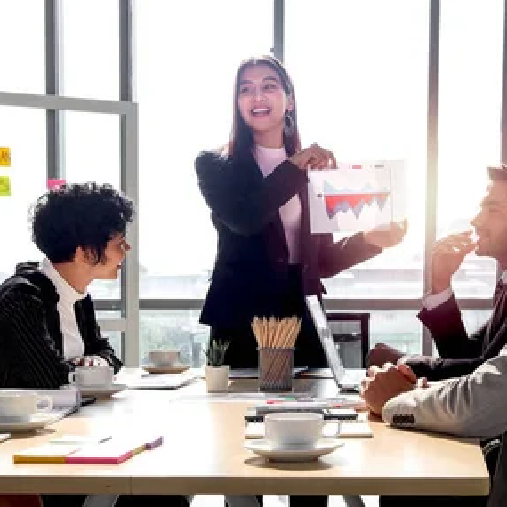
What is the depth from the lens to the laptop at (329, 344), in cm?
236.5
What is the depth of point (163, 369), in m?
2.643
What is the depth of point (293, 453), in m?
1.461
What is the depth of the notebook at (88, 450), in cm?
153.3
